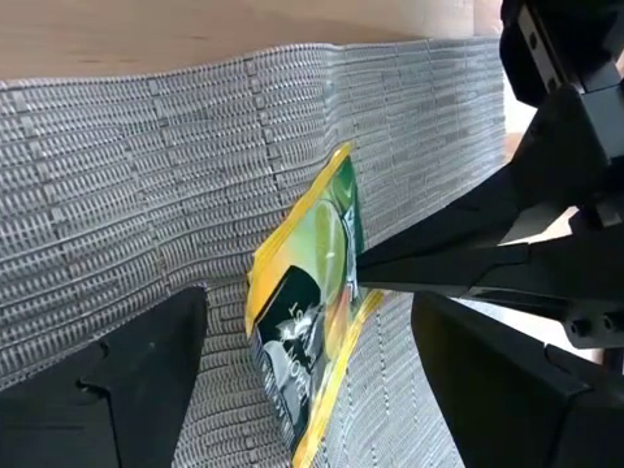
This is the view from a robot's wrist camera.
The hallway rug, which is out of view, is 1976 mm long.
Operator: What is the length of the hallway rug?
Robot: The hallway rug is 1976 mm long.
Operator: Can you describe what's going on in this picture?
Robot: Black gripper fingers reach in around a small, shiny yellow and green packet with dark patches, above a grey woven mat on a pale wooden surface.
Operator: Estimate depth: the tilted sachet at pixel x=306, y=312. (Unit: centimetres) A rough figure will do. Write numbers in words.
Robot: twelve centimetres
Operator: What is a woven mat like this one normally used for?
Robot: A mat like this is normally used to cover and protect a table or other surface.
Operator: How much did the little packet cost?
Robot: I can't tell its price from the photo.
